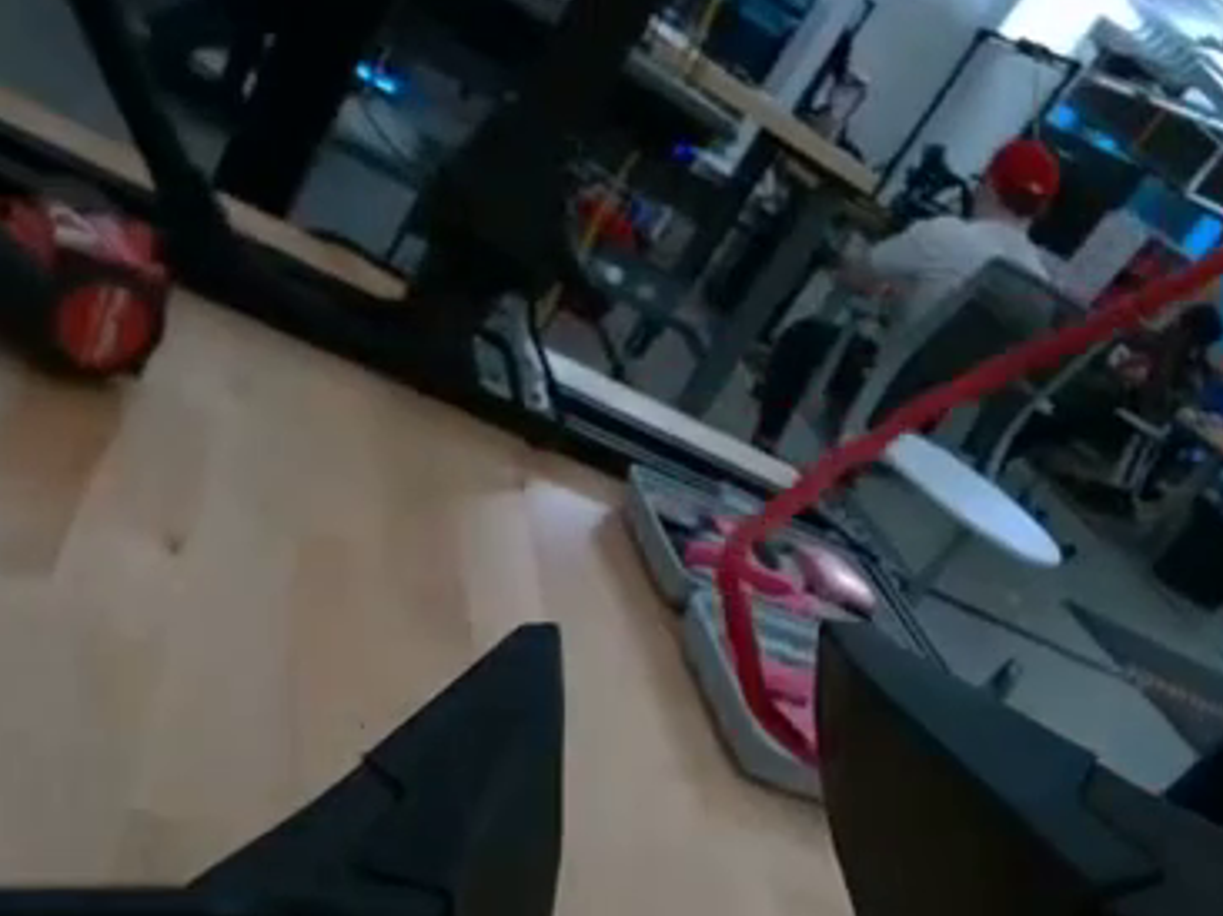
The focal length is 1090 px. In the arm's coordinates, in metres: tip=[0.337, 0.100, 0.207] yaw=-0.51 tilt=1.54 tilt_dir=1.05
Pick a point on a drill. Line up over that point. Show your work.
Drill: at (38, 272)
Spot straight below the gripper: below the image
Offset right in the image ≈ -0.200 m
Offset up in the image ≈ 0.364 m
Image right, in the arm's axes = (cos(yaw), sin(yaw)) = (cos(-0.51), sin(-0.51)) = (0.873, -0.488)
Image up, in the arm's axes = (-sin(yaw), cos(yaw)) = (0.488, 0.873)
Move = offset right · image right + offset up · image up = -0.200 · (0.873, -0.488) + 0.364 · (0.488, 0.873) = (0.003, 0.415) m
Goal = tip + move = (0.337, 0.100) + (0.003, 0.415) = (0.340, 0.515) m
Distance to move = √(0.003² + 0.415²) = 0.415 m
Lined up to begin with (within 0.02 m)? 0.415 ≥ 0.02, so no
